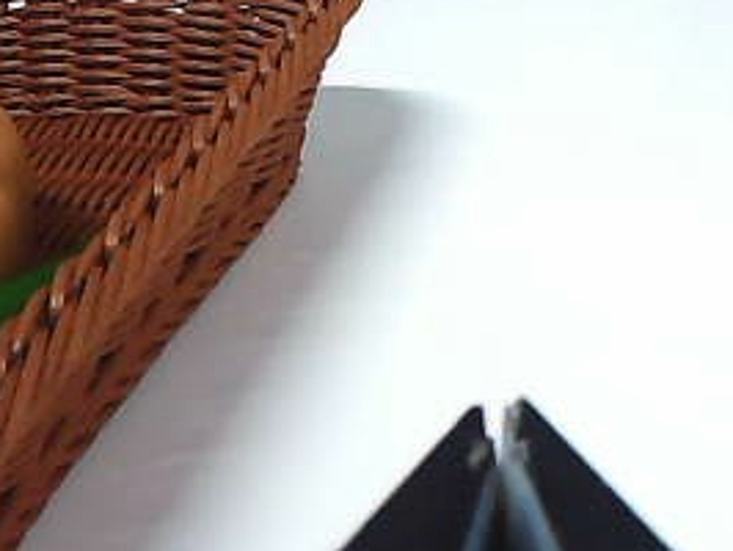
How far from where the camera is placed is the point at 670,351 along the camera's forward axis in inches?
12.15

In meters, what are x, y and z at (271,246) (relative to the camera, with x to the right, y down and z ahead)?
(-0.028, -0.009, 0.375)

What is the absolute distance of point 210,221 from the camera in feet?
1.07

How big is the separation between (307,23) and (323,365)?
0.10m

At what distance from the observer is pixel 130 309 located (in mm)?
285

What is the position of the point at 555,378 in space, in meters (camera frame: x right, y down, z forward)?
(0.047, 0.026, 0.306)

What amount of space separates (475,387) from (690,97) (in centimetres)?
16.6

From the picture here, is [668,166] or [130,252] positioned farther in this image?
[668,166]

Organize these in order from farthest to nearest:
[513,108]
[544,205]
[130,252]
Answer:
[513,108] → [544,205] → [130,252]

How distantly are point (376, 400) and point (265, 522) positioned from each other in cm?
4.4

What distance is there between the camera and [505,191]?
0.38 m

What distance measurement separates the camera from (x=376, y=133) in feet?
1.40

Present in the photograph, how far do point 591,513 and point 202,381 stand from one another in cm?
23.1

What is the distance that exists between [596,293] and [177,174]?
11.8 cm

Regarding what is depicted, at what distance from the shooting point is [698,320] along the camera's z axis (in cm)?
31.6

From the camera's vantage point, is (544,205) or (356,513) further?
(544,205)

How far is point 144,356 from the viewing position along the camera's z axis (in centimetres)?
32.1

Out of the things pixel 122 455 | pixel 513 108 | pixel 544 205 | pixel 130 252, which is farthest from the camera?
pixel 513 108

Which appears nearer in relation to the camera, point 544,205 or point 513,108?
point 544,205

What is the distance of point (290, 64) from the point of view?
1.102ft

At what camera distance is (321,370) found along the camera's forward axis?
324 mm

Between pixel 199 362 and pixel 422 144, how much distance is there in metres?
0.12

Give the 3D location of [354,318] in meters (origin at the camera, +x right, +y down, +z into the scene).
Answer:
(-0.003, 0.012, 0.340)
